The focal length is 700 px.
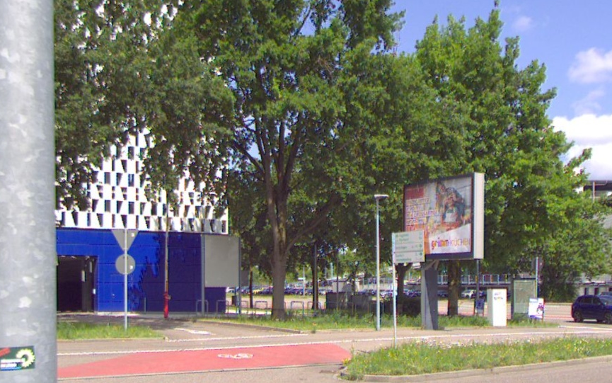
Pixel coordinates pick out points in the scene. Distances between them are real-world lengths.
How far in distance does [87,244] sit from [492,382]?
101 ft

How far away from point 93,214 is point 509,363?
28.9 meters

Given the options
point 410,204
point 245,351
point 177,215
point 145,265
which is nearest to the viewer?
point 245,351

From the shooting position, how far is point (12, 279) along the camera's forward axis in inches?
71.1

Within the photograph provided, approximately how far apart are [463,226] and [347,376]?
13.0 meters

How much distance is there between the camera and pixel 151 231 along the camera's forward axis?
4057 cm

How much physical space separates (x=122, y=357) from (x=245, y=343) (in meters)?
4.12

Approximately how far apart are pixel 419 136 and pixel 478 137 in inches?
211

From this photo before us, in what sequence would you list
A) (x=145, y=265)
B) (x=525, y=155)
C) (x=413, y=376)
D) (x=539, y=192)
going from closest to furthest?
(x=413, y=376), (x=539, y=192), (x=525, y=155), (x=145, y=265)

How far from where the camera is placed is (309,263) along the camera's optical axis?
5339 centimetres

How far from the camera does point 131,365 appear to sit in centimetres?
1393

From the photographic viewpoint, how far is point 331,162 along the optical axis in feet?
92.4

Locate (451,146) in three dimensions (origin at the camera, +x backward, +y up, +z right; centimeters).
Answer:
(-3061, 179, 618)

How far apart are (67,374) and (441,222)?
15738 mm

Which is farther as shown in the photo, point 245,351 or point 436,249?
point 436,249

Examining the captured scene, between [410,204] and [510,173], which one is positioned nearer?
[410,204]

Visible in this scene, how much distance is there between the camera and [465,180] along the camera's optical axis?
2447 centimetres

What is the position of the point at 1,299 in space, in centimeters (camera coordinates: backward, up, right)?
(-179, -27, -81)

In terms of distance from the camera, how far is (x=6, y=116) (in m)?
1.87

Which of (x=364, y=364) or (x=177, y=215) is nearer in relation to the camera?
(x=364, y=364)

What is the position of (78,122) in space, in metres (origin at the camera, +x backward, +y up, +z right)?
(-20.39, 1.93, -6.64)

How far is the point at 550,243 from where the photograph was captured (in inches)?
2949

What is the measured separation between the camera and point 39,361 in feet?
45.9
